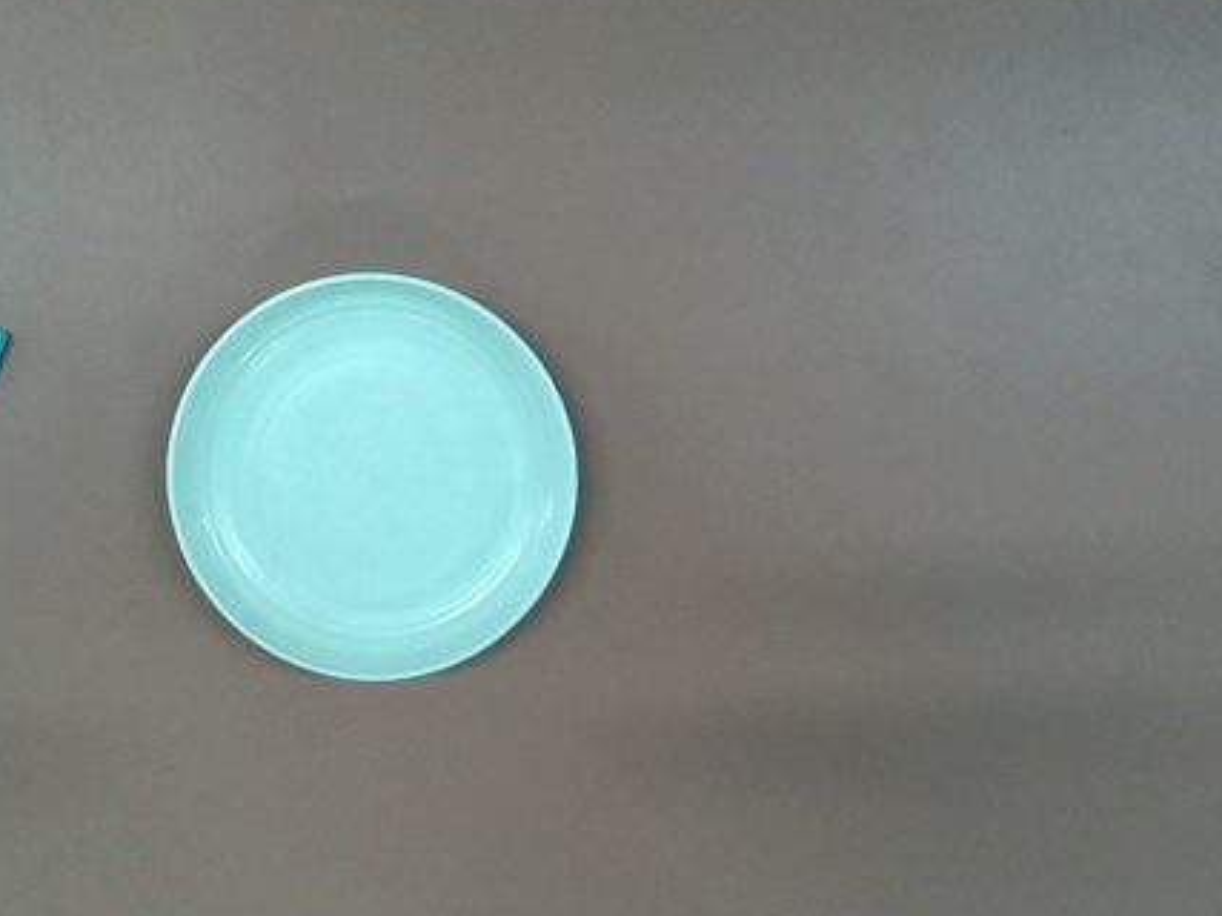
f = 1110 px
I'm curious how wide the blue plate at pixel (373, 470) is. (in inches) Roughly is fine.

About 8 in.

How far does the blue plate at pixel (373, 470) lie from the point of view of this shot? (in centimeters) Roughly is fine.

Roughly 56 cm from the viewpoint.

